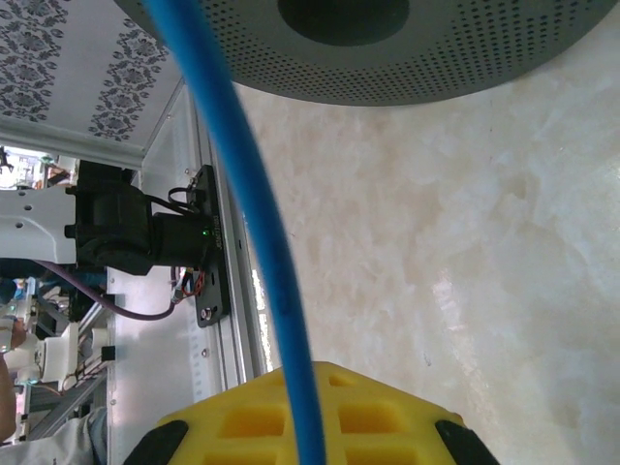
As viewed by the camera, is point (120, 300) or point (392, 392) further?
point (120, 300)

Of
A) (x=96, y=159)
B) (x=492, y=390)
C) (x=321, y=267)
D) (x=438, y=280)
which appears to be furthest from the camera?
(x=96, y=159)

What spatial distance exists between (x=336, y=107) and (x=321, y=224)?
0.097m

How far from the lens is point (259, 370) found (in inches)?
14.49

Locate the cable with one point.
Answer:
(262, 242)

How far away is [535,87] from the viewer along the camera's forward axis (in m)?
0.193

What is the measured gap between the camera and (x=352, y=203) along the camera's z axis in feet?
0.943

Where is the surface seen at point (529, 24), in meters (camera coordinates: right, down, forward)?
(0.089, -0.086, 0.153)

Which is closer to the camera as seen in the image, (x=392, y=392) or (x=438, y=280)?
(x=392, y=392)

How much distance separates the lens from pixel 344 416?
0.227 feet

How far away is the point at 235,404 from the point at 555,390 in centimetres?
16.8

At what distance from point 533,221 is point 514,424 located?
0.329 feet

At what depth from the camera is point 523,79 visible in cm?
19.8

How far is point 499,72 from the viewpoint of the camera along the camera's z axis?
19.1 centimetres

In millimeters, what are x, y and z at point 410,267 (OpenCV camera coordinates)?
(63, 20, 241)

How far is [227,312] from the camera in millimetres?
419

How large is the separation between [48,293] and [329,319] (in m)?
3.251

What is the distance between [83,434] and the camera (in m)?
0.947
